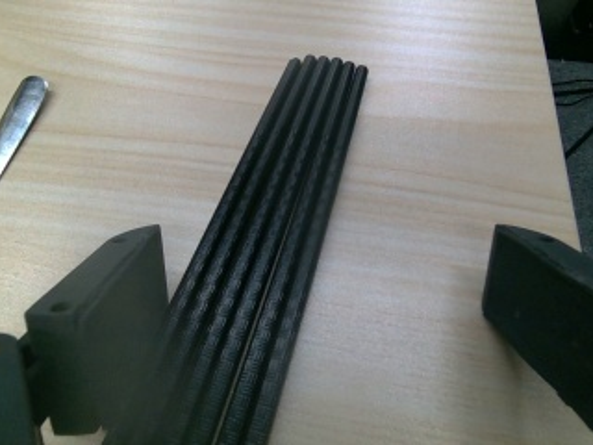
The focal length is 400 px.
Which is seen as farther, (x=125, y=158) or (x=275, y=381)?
(x=125, y=158)

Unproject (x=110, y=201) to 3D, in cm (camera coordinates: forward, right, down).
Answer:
(11.6, -5.5, -0.6)

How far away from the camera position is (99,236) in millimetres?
111

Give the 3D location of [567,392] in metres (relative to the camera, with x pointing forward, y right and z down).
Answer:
(0.068, 0.045, 0.028)

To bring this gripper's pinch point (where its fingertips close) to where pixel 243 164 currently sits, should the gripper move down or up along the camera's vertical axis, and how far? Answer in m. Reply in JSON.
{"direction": "up", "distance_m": 0.024}

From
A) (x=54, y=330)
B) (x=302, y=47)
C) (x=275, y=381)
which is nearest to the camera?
(x=54, y=330)

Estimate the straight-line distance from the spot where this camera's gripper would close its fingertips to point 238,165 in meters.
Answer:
0.034

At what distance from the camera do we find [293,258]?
0.342 feet

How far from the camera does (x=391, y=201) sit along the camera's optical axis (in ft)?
0.384

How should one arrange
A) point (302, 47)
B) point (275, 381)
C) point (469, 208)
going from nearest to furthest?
point (275, 381)
point (469, 208)
point (302, 47)

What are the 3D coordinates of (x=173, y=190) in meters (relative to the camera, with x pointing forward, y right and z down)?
(0.118, -0.036, -0.010)

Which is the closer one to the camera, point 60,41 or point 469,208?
point 469,208

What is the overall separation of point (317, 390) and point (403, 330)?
0.025m

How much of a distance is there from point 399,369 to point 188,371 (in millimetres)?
49

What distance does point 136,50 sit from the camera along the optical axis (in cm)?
14.7

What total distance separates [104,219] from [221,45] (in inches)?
3.11

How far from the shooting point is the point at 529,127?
0.130 metres

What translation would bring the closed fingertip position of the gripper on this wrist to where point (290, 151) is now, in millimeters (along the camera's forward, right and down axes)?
(8, -8, -28)

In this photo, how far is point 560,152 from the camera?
4.91 inches

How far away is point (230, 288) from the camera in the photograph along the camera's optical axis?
0.328 ft

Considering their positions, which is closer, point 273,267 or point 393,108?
point 273,267

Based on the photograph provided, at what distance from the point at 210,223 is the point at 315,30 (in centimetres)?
9.0

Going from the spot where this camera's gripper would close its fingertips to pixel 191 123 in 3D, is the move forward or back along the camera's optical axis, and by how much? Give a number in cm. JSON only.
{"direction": "forward", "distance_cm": 1.8}

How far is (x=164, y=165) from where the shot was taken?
0.402ft

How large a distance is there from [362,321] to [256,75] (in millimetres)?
92

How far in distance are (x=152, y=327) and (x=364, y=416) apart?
2.10 inches

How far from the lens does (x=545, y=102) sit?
0.444 feet
